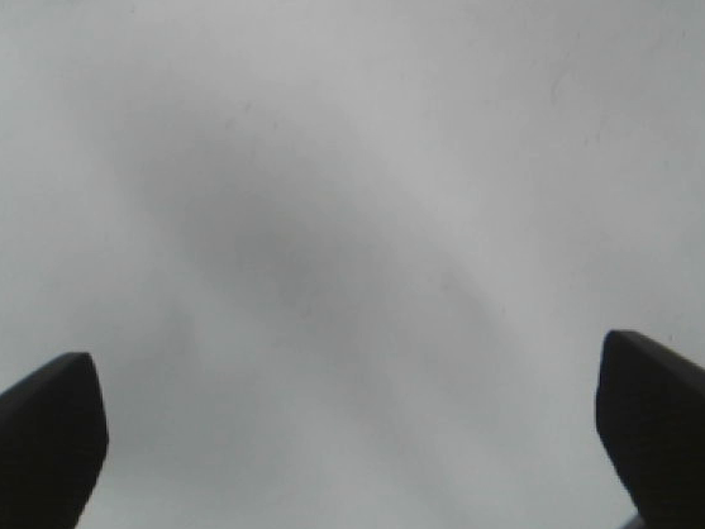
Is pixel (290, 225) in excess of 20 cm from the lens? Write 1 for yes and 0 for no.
1
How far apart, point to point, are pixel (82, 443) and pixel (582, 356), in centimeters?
22 cm
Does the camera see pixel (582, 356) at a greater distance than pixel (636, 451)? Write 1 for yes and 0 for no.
1
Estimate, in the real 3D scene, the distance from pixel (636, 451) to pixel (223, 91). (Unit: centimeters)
21 cm
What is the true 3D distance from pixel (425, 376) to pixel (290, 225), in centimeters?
8 cm
